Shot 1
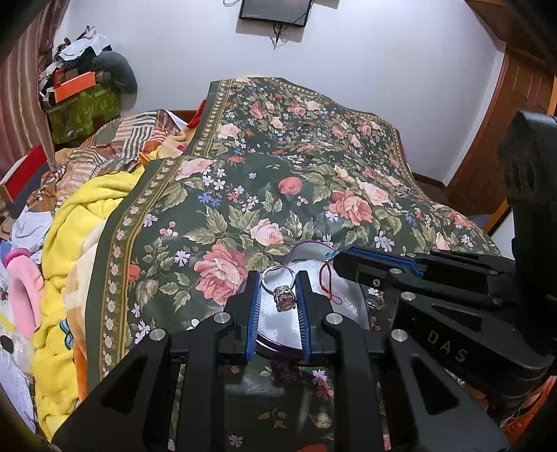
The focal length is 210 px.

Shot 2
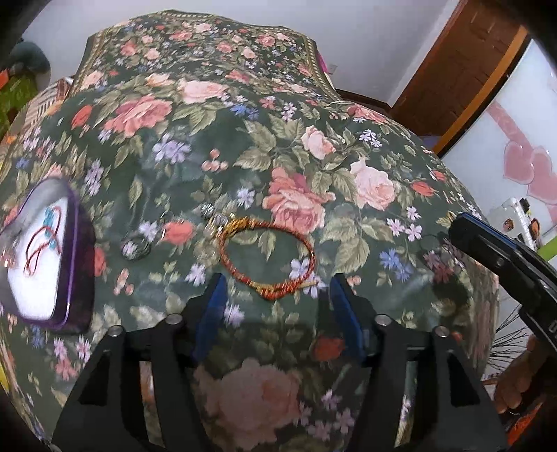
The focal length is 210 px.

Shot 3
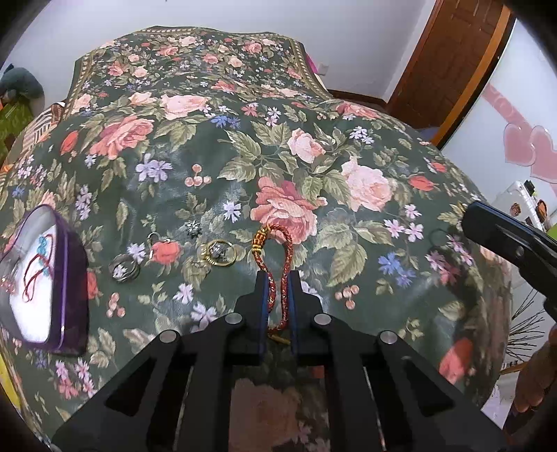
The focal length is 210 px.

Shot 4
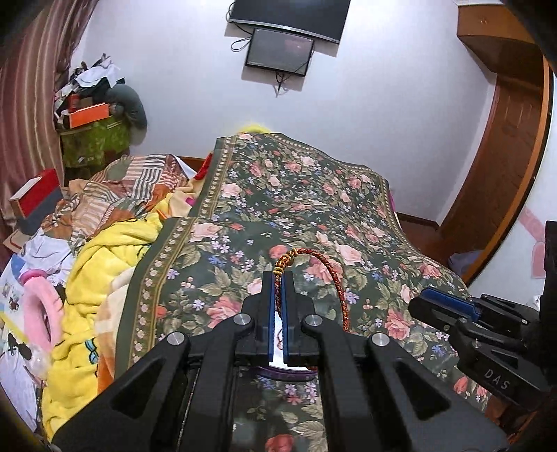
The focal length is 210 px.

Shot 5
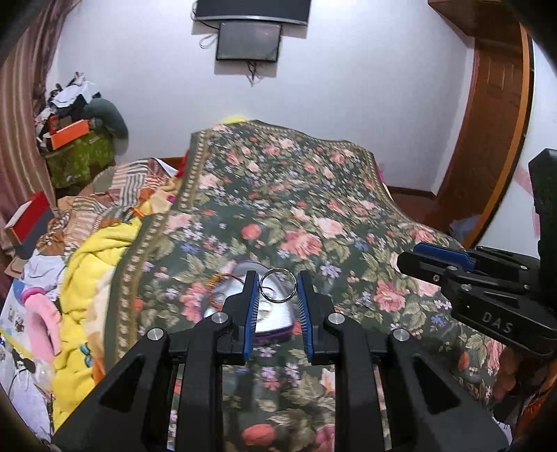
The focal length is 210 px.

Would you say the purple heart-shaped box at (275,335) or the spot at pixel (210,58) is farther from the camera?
spot at pixel (210,58)
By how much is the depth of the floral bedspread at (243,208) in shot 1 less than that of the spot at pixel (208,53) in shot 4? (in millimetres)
794
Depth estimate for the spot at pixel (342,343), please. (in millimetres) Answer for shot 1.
64
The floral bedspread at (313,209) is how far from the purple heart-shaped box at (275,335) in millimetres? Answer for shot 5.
254
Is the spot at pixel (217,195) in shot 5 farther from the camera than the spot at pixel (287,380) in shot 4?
Yes.
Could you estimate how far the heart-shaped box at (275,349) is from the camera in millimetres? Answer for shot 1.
121
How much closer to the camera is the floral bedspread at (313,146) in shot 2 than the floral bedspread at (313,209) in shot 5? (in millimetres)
212
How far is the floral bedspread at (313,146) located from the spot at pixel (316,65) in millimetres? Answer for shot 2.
612
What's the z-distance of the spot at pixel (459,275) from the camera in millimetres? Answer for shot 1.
96
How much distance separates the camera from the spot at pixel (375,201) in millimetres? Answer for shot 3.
151
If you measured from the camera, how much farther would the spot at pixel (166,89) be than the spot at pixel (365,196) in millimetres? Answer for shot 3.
38
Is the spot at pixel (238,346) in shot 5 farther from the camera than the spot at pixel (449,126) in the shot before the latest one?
No.
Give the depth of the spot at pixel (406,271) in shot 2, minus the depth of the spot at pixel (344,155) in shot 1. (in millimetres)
-294
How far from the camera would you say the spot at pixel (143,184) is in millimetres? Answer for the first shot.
245
